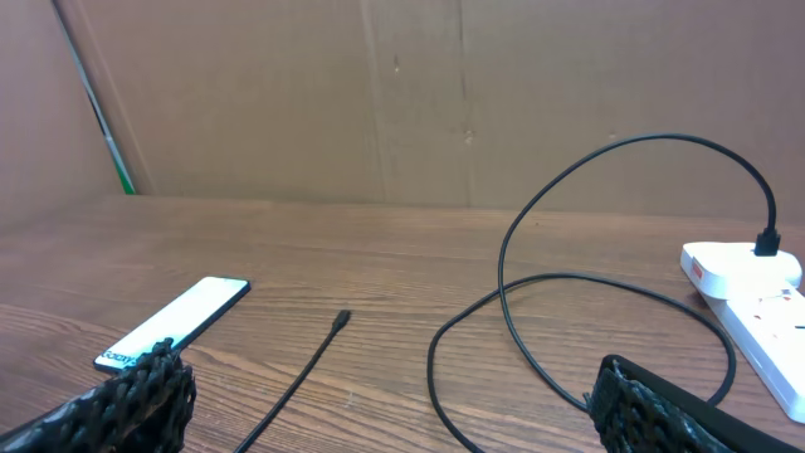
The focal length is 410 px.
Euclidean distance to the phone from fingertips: 43 cm
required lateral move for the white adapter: right
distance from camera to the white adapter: 34 cm
